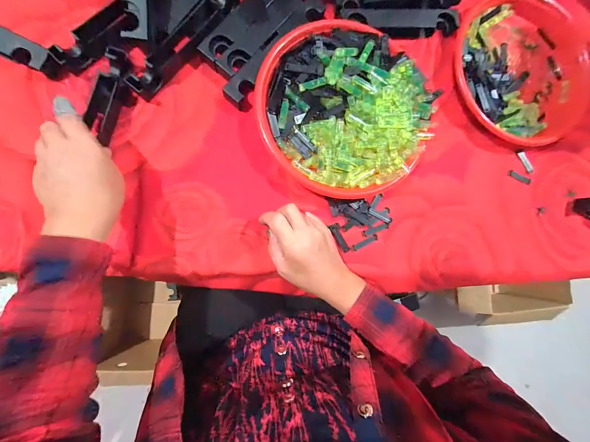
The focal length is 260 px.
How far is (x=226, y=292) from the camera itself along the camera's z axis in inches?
19.68

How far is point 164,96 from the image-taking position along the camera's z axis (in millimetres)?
367

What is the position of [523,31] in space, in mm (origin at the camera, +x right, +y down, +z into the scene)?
(400, -332, 456)

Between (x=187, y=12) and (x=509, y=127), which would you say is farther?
(x=509, y=127)

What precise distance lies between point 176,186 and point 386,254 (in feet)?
1.066

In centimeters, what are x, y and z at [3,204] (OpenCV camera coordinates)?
(-37.6, -2.1, 33.6)

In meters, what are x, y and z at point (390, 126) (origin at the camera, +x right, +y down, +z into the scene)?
(0.133, -0.133, 0.365)

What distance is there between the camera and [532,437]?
220 millimetres

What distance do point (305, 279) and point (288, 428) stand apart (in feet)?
0.521

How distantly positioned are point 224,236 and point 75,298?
0.576 feet

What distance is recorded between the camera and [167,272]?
0.364 metres

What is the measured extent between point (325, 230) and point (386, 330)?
15.0 centimetres

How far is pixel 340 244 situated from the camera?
0.393 meters

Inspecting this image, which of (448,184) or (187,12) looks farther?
(448,184)

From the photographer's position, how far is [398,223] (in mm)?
409

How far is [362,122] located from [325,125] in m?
0.053

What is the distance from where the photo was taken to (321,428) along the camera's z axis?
0.214 metres

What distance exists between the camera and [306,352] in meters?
0.326

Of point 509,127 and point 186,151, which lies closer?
point 186,151

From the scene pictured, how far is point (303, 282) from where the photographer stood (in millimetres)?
344

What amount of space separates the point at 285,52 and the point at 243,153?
0.493 feet
